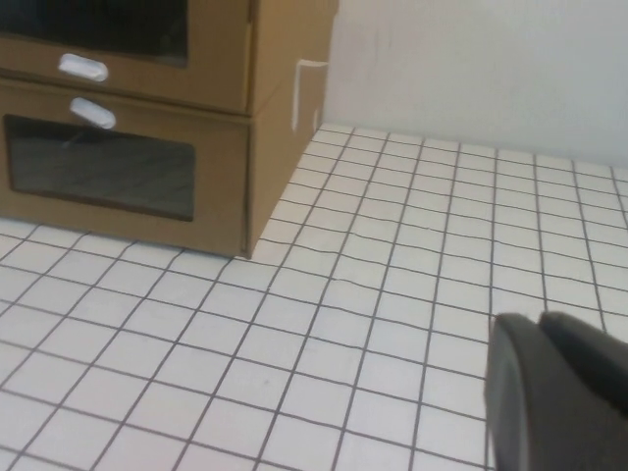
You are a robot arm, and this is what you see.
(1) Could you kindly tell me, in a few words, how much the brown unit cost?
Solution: Sorry, the photo can't show that.
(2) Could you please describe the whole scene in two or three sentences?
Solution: A brown, box-like unit with dark front panels and pale handles stands at the upper left on a white floor marked with a grid of dark lines. A pale wall runs along the back, and most of the floor is bare. A dark grey shape, probably part of the gripper, reaches in at the lower right.
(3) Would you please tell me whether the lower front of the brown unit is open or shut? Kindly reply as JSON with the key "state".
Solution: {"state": "shut"}
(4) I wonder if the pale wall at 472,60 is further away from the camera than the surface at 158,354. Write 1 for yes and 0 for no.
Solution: 1
